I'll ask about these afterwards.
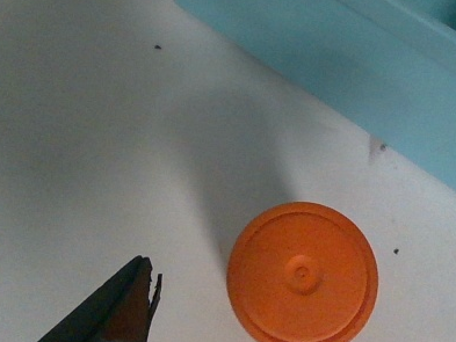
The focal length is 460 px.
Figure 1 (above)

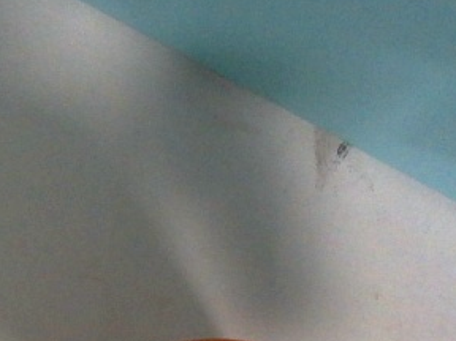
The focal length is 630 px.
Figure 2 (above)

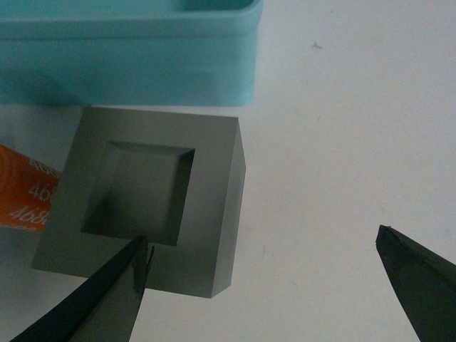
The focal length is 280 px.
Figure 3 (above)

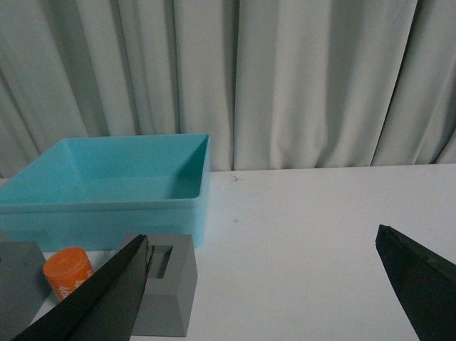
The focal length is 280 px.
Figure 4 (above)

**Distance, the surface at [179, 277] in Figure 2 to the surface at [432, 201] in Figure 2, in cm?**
7.1cm

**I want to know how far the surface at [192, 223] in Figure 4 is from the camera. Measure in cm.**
42.3cm

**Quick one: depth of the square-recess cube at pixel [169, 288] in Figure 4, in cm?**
29.6cm

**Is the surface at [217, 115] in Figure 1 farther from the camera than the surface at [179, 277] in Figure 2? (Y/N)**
Y

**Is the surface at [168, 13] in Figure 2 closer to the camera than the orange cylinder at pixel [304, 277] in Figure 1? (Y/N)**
N

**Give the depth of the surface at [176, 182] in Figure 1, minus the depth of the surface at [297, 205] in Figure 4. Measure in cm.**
-31.2cm

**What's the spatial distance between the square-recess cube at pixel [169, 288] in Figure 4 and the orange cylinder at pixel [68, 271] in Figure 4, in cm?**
12.2cm

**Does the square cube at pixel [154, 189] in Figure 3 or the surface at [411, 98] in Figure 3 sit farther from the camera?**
The surface at [411, 98] in Figure 3

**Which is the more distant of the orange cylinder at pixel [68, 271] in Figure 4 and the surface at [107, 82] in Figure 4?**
The surface at [107, 82] in Figure 4

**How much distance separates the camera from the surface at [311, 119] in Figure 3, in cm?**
23.6cm

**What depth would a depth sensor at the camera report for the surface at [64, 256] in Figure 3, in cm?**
13.6cm

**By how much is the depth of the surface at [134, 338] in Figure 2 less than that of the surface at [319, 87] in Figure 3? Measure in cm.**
9.4cm

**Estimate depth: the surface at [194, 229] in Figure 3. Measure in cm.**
13.4cm

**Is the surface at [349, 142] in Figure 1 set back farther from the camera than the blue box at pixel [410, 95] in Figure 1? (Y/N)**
Y

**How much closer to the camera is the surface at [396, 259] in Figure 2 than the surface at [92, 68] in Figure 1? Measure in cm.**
8.9cm

